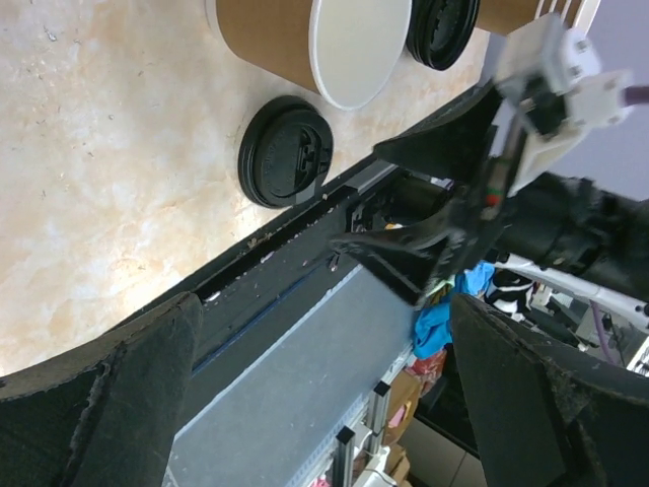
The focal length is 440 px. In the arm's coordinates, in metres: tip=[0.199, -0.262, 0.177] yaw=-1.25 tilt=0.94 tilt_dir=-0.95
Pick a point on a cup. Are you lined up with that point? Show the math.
Cup: at (327, 43)
Spot straight below the gripper: (76, 169)
Error right in the picture ≈ 0.096 m
Error up in the picture ≈ 0.058 m
Picture right, in the arm's axes = (cos(yaw), sin(yaw)) = (cos(-1.25), sin(-1.25)) = (0.315, -0.949)
Picture up, in the arm's axes = (-sin(yaw), cos(yaw)) = (0.949, 0.315)
Move = error right × picture right + error up × picture up = 0.096 × (0.315, -0.949) + 0.058 × (0.949, 0.315) = (0.085, -0.073) m
Goal = tip + move = (0.199, -0.262) + (0.085, -0.073) = (0.284, -0.335) m
Distance to move = √(0.085² + (-0.073)²) = 0.112 m
Lined up (within 0.02 m)? 0.112 ≥ 0.02, so no
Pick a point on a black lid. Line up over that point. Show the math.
Black lid: at (288, 141)
Spot straight below the gripper: (76, 169)
Error right in the picture ≈ 0.147 m
Error up in the picture ≈ -0.030 m, ignoring height (the point only appears above the landing spot because of the viewpoint)
Picture right, in the arm's axes = (cos(yaw), sin(yaw)) = (cos(-1.25), sin(-1.25)) = (0.315, -0.949)
Picture up, in the arm's axes = (-sin(yaw), cos(yaw)) = (0.949, 0.315)
Move = error right × picture right + error up × picture up = 0.147 × (0.315, -0.949) + (-0.030) × (0.949, 0.315) = (0.018, -0.149) m
Goal = tip + move = (0.199, -0.262) + (0.018, -0.149) = (0.217, -0.411) m
Distance to move = √(0.018² + (-0.149)²) = 0.150 m
Lined up before moving (within 0.02 m)? 0.150 ≥ 0.02, so no
